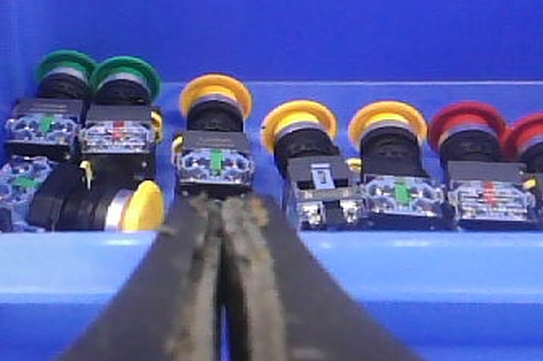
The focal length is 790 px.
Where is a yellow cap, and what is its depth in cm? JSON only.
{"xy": [302, 112], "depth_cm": 38.5}
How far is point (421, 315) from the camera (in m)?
0.148
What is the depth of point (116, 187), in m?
0.353
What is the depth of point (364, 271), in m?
0.143
